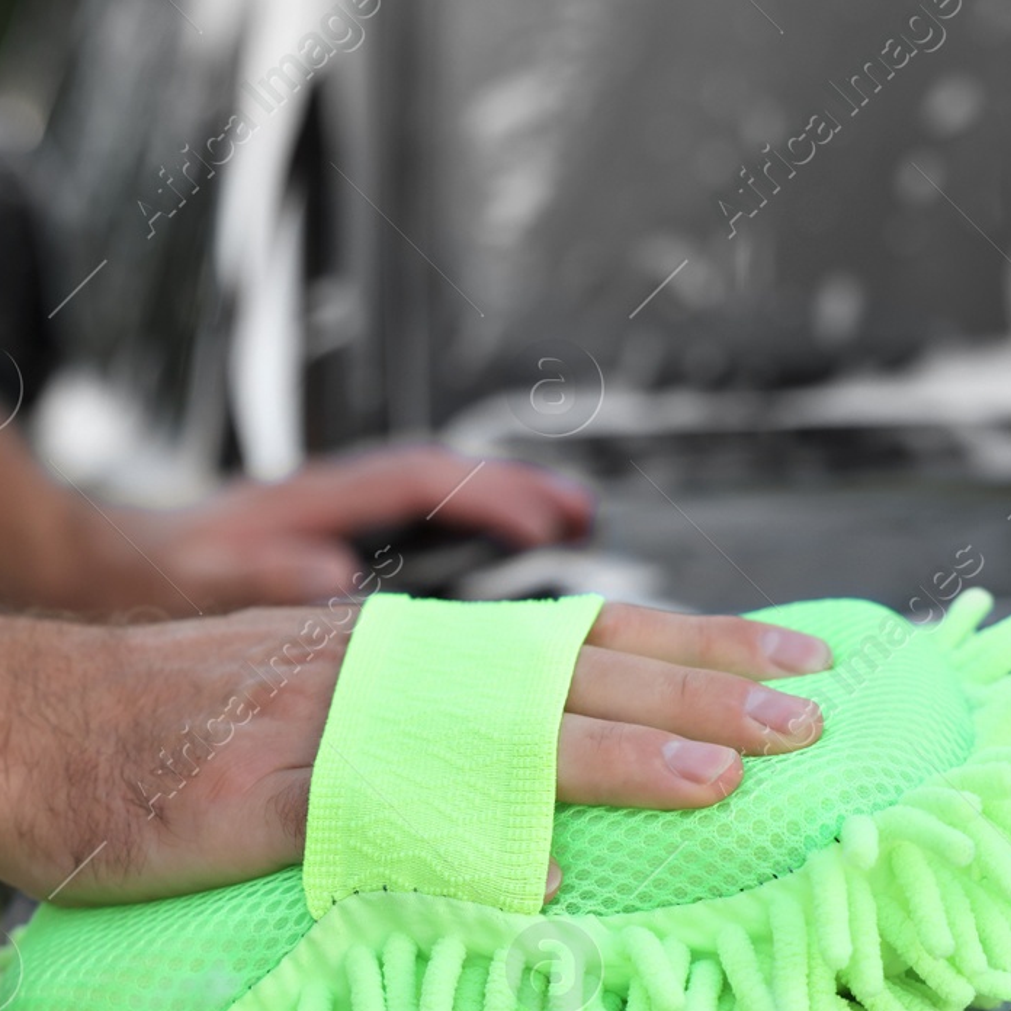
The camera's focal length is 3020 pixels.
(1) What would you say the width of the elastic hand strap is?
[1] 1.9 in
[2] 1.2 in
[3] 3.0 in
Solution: 1
